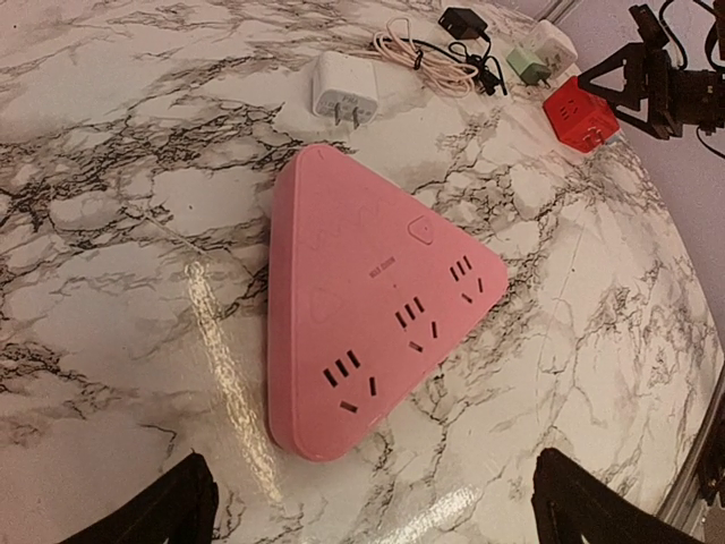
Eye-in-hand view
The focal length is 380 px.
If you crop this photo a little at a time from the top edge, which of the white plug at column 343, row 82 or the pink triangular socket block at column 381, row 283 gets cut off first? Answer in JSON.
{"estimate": "the white plug"}
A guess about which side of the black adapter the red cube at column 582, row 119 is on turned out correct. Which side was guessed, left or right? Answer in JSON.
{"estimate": "right"}
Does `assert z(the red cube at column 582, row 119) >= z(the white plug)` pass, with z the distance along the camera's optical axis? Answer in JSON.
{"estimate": "yes"}
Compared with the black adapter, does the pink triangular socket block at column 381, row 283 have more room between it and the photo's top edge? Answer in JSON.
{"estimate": "yes"}
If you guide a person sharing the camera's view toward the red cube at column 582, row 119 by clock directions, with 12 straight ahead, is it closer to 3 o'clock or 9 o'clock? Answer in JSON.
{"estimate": "3 o'clock"}
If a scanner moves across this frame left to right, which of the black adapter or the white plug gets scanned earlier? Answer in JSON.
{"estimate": "the white plug"}
